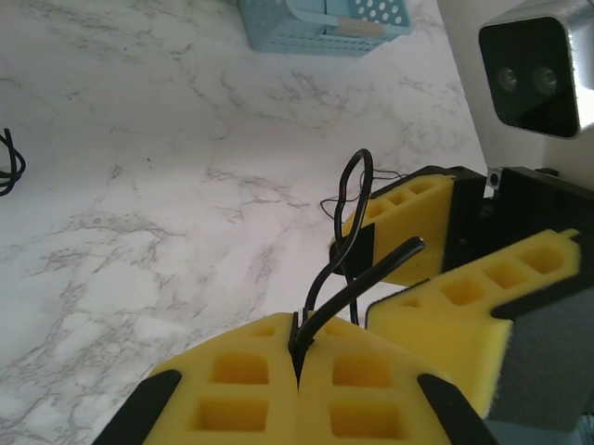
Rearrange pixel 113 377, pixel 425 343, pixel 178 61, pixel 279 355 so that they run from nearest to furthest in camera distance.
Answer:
pixel 279 355
pixel 425 343
pixel 113 377
pixel 178 61

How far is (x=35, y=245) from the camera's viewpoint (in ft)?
0.86

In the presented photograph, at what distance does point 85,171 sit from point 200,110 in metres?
0.12

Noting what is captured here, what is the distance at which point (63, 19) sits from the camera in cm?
30.1

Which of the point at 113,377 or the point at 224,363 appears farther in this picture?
the point at 113,377

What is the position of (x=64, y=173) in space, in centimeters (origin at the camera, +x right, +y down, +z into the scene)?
(-18.1, -3.8, 28.2)

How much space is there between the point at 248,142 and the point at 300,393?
34.8 cm

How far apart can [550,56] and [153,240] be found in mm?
292

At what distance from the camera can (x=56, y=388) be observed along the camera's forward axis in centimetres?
25.5

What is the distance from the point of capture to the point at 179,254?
0.32 metres

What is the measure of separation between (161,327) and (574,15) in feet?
1.03

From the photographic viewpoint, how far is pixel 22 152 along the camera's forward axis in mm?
268

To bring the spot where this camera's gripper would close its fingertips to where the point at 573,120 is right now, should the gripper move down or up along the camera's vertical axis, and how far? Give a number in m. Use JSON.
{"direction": "up", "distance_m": 0.064}

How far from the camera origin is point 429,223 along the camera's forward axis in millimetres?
161

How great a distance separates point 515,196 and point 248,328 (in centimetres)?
12.8

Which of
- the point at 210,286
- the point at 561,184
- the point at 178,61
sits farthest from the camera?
the point at 178,61

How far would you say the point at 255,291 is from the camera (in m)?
0.36

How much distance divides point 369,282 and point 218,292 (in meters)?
0.28

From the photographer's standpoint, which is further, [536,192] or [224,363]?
[536,192]

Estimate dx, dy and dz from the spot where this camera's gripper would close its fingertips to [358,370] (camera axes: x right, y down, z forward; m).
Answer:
(0.012, 0.000, -0.022)

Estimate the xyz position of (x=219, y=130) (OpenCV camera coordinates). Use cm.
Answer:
(-7.7, -9.3, 36.7)

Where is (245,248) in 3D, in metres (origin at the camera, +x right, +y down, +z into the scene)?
(-0.050, 0.027, 0.361)

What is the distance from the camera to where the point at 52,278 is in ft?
0.87

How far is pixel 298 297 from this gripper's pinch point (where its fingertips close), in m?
0.29

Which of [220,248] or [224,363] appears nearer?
[224,363]

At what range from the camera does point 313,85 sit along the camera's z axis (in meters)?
0.46

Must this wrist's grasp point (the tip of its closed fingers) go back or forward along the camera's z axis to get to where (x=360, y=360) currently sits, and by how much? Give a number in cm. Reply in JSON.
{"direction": "back", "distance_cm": 2.3}
